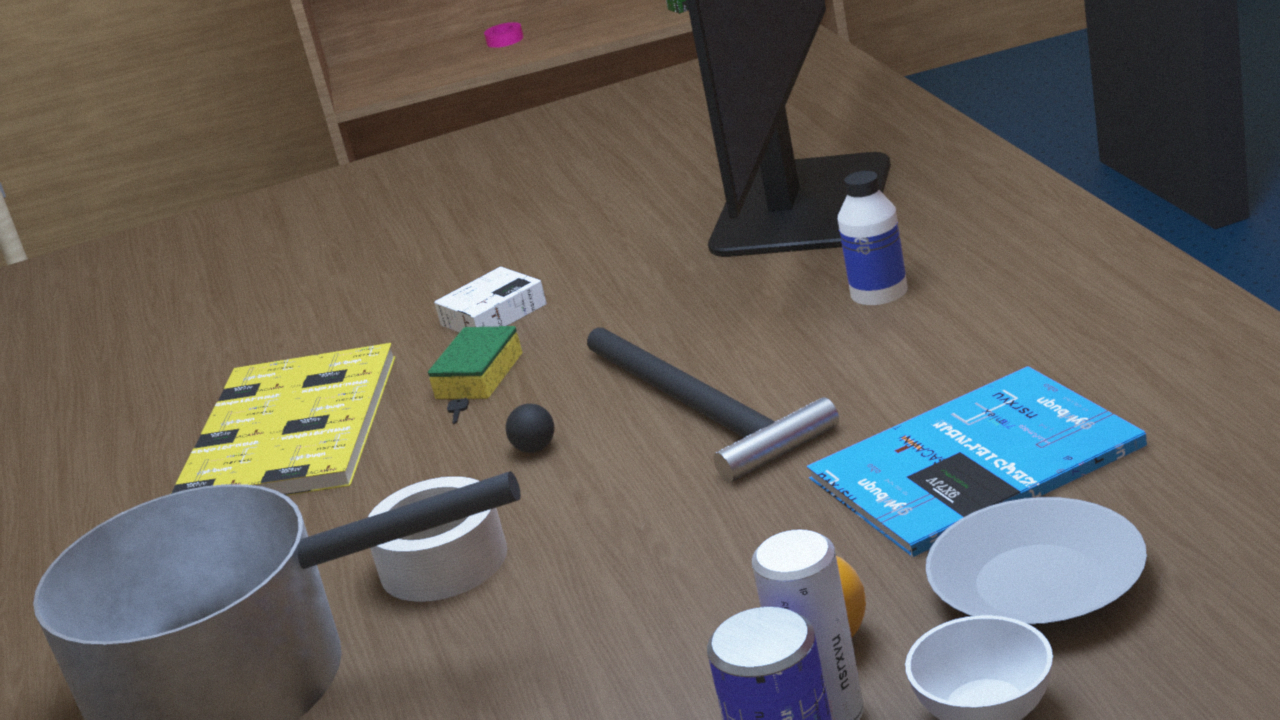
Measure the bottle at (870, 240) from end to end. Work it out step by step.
Physical size ≈ 12.5 cm
Opposite edges: (859, 172), (881, 303)
Size in the image = √((881 − 859)² + (303 − 172)²) = 133 px
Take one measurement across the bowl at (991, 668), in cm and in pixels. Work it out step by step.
Physical size ≈ 9.2 cm
Opposite edges: (906, 668), (1051, 668)
Size in the image = 1051 − 906 = 145 px
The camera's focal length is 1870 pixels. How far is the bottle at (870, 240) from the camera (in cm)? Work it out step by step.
Depth = focal length × physical size / size in the image = 1870 × 12.5 / 133 = 175.8 cm
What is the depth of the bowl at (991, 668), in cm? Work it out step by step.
Depth = focal length × physical size / size in the image = 1870 × 9.2 / 145 = 118.6 cm
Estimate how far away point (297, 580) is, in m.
1.341
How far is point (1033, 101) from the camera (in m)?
3.739
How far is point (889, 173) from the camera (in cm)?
200.8
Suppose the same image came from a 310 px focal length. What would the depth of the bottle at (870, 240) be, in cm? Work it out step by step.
Depth = focal length × physical size / size in the image = 310 × 12.5 / 133 = 29.1 cm
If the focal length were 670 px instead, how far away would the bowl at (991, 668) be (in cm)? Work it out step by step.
Depth = focal length × physical size / size in the image = 670 × 9.2 / 145 = 42.5 cm
